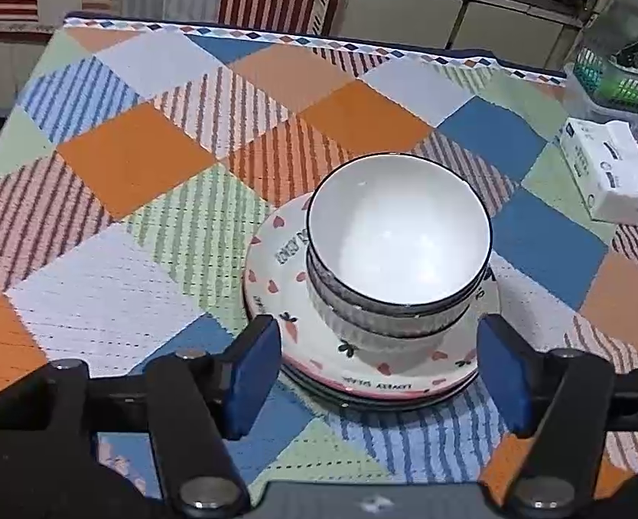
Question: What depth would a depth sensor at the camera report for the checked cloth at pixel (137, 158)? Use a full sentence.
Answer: The checked cloth at pixel (137, 158) has a depth from the camera of 537 mm.

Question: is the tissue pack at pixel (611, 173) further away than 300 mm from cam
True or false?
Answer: true

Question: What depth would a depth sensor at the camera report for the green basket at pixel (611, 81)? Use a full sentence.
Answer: The camera depth at the green basket at pixel (611, 81) is 655 mm.

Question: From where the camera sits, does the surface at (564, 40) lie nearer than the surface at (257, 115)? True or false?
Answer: false

